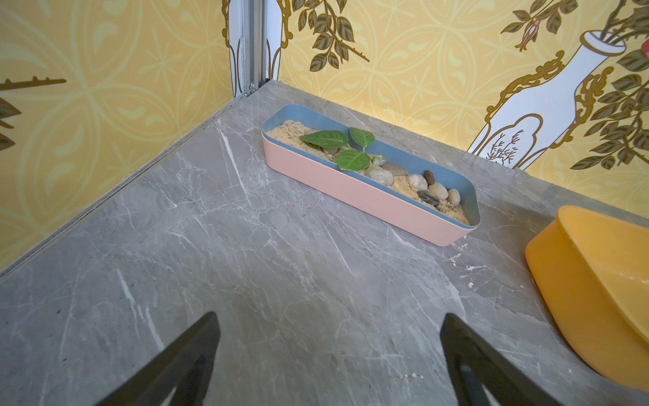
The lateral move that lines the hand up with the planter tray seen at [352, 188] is 0.030 m right.
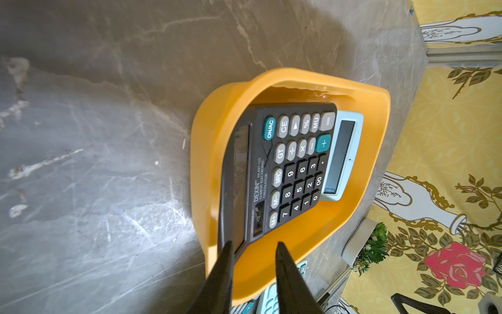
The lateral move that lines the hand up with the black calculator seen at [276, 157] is 0.019 m right.
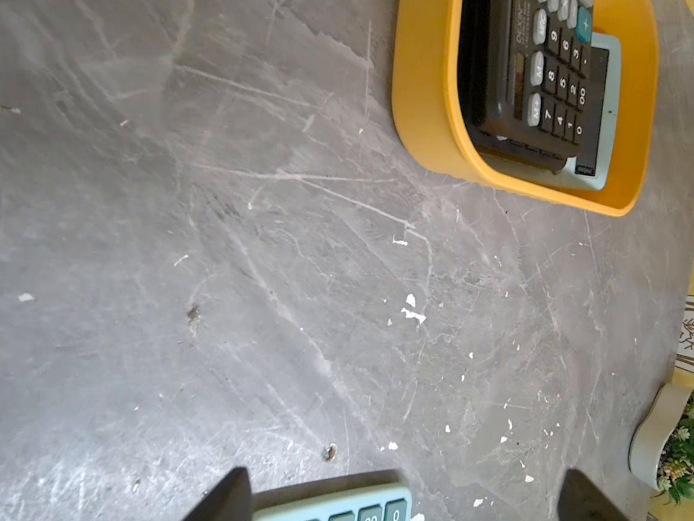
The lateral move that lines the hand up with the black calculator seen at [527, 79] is 0.071 m right.
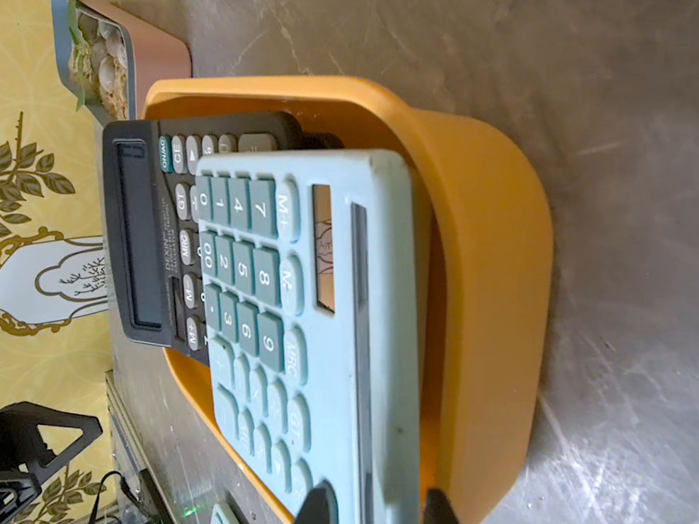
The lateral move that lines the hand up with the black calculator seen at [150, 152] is 0.116 m left.
